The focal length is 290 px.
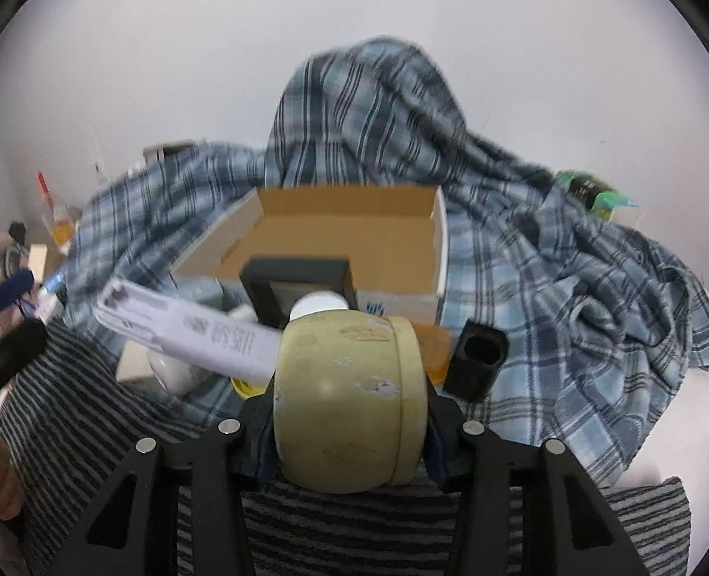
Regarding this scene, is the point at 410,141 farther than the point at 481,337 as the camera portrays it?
Yes

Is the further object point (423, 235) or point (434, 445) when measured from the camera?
point (423, 235)

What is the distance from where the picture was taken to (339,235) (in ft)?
1.062

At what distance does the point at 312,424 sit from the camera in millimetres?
75

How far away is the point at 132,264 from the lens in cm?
30.2

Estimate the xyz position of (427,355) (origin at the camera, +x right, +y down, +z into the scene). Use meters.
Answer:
(0.047, 0.043, 0.178)

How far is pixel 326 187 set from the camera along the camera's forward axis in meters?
0.349

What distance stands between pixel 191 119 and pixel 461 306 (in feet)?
2.171

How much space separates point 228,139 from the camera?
524 millimetres

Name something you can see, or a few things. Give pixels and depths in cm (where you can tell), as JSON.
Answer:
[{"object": "cream round container", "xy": [349, 402], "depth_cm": 7.6}, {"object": "cardboard box", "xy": [438, 227]}]

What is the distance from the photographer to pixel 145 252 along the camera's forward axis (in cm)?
32.5

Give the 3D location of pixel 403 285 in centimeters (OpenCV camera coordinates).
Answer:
(4.3, -0.2, 25.1)

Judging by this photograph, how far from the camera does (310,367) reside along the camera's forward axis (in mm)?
81

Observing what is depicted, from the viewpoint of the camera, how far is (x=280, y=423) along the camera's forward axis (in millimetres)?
77

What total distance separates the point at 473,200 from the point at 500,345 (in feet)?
0.749

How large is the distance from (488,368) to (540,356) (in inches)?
2.66

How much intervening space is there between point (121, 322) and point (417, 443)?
0.587 ft

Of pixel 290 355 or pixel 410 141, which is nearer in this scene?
pixel 290 355
